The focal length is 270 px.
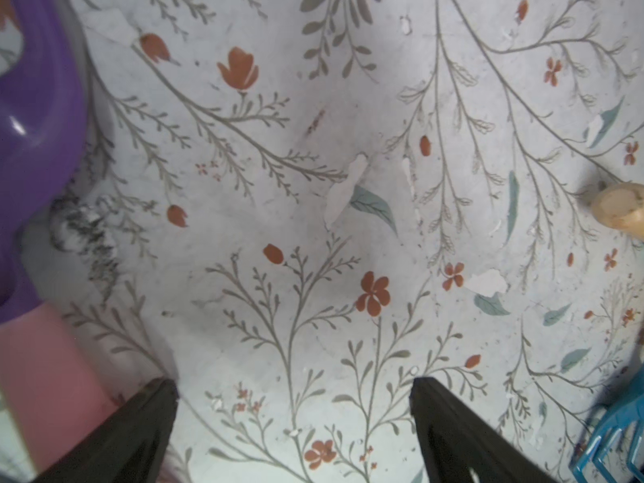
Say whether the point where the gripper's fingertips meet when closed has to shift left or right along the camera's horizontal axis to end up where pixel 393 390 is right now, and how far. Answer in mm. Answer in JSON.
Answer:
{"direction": "right", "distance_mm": 43}

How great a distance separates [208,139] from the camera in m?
0.086

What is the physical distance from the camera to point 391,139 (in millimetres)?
113

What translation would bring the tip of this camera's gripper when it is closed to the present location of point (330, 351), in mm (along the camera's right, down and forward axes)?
(11, -5, 25)

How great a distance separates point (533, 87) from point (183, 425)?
0.207 metres

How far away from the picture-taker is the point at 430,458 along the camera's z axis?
87 mm

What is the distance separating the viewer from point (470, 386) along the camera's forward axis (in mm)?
161

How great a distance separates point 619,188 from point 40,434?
0.924ft

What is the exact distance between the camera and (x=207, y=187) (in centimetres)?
8.8

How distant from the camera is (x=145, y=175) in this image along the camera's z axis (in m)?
0.080

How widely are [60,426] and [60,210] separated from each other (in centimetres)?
6.5

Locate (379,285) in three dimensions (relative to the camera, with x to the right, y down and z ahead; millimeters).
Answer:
(25, 18, 124)

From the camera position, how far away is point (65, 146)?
0.069 metres

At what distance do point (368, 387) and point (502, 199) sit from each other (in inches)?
4.33

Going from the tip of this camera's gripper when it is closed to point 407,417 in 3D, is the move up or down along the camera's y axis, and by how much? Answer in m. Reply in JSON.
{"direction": "down", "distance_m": 0.036}

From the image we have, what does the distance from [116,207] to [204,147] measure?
3.2 cm

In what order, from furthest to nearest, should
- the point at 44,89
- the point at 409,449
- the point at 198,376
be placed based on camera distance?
the point at 409,449, the point at 198,376, the point at 44,89

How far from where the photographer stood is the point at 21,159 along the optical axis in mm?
65

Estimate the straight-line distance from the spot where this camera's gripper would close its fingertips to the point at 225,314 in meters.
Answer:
0.038

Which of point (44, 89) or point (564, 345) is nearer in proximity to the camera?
point (44, 89)

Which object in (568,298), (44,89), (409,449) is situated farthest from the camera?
(568,298)

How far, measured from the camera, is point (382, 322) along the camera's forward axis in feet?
0.421

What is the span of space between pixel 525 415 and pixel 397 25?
0.738 ft

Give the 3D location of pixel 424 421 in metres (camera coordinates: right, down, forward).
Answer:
(0.032, 0.054, 0.090)

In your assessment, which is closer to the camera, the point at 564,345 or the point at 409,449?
the point at 409,449

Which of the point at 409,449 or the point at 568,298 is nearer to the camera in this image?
the point at 409,449

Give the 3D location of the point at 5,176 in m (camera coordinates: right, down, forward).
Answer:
(-0.084, -0.016, 0.065)
